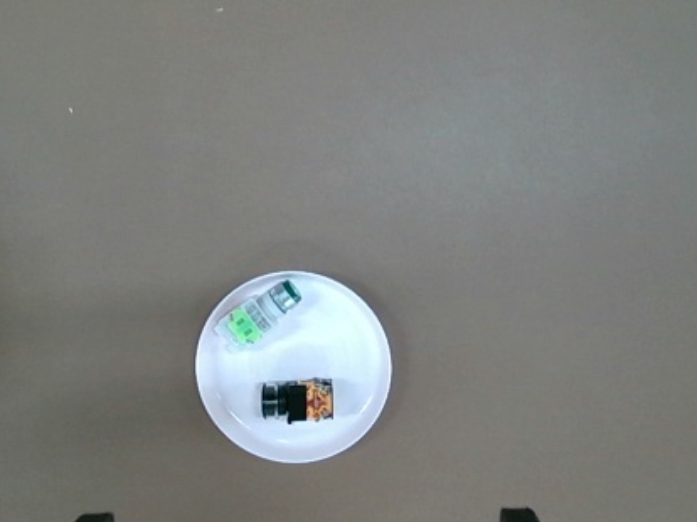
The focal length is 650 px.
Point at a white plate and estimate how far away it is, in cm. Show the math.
Position in the image: (356, 334)
Opposite edges: (196, 367), (391, 367)
Apparent span = 391 - 196 = 195 px
Physical span: about 18.5 cm
Distance = focal length * physical span / apparent span = 650 * 18.5 / 195 = 61.7 cm
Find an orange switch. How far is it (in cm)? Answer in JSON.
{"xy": [298, 401], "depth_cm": 60.2}
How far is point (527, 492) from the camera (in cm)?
63.9
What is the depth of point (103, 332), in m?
0.627
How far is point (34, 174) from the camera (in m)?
0.610
